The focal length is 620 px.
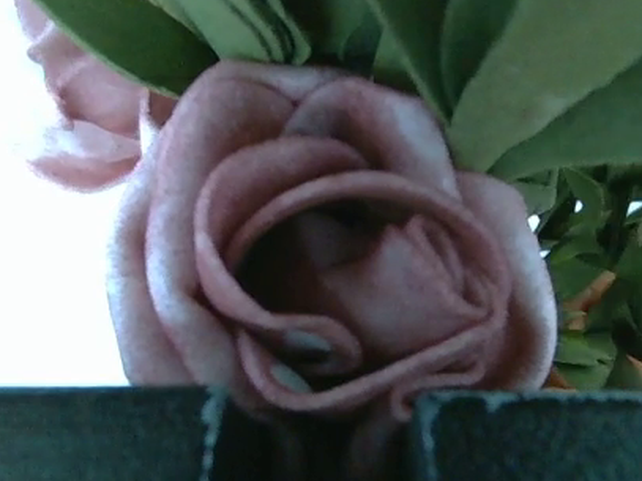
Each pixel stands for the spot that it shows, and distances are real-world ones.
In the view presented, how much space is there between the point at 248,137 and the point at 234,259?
0.070 ft

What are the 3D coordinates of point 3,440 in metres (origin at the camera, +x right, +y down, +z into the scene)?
(-0.017, 0.011, 0.034)

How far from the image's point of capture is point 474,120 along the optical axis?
92 mm

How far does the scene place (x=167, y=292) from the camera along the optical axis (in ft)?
0.27

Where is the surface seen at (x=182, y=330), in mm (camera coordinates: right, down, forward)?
(-18, 12, 82)

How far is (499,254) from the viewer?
8.3cm

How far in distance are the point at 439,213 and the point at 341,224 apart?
0.048 ft

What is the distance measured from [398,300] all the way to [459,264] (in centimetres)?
1.0

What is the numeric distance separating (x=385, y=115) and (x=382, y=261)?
24 millimetres

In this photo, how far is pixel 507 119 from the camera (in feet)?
0.30

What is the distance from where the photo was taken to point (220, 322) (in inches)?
3.28

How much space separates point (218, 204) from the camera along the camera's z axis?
8.7cm

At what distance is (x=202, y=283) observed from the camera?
0.08 m

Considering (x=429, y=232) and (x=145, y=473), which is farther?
(x=429, y=232)

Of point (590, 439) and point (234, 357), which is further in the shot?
point (234, 357)

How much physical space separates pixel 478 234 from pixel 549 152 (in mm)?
28

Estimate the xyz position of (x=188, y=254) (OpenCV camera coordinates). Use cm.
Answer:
(-1.8, 0.2, 8.6)

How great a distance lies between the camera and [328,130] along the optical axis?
0.322ft

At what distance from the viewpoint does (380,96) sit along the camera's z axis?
95mm

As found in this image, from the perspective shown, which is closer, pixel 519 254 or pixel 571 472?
pixel 571 472
